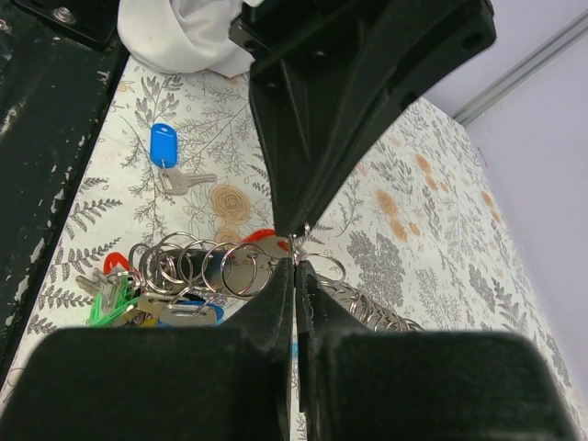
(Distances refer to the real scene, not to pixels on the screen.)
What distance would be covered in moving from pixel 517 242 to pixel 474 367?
30.61 inches

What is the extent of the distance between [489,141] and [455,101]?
12.8cm

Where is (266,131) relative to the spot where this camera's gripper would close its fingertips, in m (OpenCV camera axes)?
(-0.014, -0.063, 0.023)

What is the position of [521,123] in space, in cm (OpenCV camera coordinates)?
(47.6, -21.5, 75.6)

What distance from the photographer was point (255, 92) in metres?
0.173

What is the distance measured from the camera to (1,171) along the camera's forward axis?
220 millimetres

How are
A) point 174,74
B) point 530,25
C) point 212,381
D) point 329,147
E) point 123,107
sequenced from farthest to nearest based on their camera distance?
point 530,25, point 174,74, point 123,107, point 329,147, point 212,381

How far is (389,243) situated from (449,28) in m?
0.315

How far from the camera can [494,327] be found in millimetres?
485

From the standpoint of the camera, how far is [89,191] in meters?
0.247

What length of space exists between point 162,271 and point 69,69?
0.195 meters

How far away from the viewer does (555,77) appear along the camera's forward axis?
0.720 m

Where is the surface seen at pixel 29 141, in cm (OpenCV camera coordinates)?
(-17.9, -5.6, 23.9)

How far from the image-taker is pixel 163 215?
0.271 m

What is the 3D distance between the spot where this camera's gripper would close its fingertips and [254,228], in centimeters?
17.5

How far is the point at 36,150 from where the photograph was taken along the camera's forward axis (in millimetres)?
238

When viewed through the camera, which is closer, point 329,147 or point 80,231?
point 329,147

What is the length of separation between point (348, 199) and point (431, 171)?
257mm

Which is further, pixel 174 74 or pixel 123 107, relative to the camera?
pixel 174 74

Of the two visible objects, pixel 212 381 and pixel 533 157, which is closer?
pixel 212 381

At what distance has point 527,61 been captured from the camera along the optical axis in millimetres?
762

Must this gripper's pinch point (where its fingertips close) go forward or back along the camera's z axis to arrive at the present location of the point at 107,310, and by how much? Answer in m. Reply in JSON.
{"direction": "forward", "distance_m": 0.062}

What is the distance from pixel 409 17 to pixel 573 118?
73.7 cm

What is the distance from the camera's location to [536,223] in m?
0.679

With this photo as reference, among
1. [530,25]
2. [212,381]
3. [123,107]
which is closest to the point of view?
[212,381]

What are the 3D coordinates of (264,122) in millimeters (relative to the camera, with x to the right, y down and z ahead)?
(-16, -49, 172)

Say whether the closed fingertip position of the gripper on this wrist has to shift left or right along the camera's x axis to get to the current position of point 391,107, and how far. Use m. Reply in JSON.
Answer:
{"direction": "right", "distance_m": 0.042}
